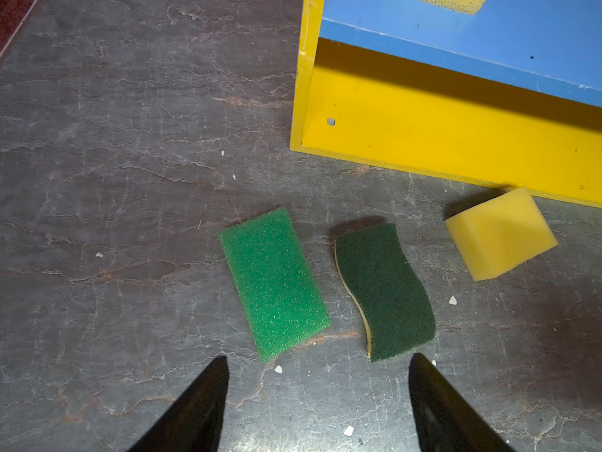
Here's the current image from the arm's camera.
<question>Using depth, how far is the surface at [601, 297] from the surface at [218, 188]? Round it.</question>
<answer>I get 46 cm.</answer>
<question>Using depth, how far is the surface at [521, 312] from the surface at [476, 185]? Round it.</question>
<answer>I get 14 cm.</answer>
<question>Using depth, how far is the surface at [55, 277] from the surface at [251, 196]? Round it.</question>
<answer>I get 18 cm.</answer>
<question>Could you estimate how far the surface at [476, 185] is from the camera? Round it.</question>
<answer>30 cm, roughly.</answer>
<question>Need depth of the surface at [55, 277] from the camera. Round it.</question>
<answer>24 cm from the camera.</answer>
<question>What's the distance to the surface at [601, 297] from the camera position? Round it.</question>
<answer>About 28 cm.</answer>
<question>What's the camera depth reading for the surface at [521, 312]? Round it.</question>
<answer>Maybe 27 cm.</answer>
